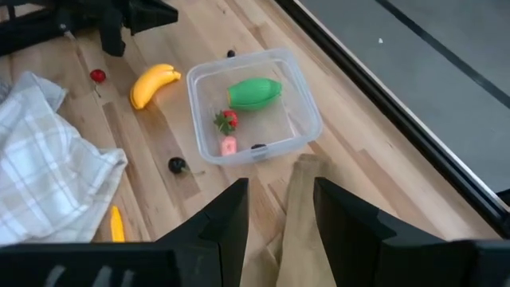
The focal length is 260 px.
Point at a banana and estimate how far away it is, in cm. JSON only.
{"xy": [160, 75], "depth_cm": 44.5}
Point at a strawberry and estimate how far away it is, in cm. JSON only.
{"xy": [225, 120], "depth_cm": 39.5}
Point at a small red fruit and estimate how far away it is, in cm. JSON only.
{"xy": [98, 75], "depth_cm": 45.7}
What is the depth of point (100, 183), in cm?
36.0
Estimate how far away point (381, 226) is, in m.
0.064
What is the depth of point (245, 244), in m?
0.092
